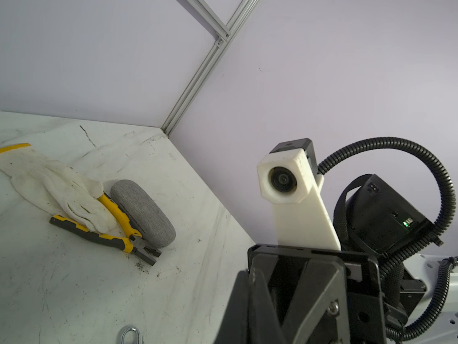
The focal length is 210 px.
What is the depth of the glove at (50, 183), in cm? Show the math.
Actual span ≈ 8.1 cm
Edges: (38, 207), (61, 164)
Span in the image = sqrt((61 - 38)^2 + (207 - 164)^2) = 49 px
Depth = focal length * actual span / span in the image = 210 * 8.1 / 49 = 34.7 cm
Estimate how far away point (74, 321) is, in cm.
26.4
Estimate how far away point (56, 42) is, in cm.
39.9
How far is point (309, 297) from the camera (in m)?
0.11
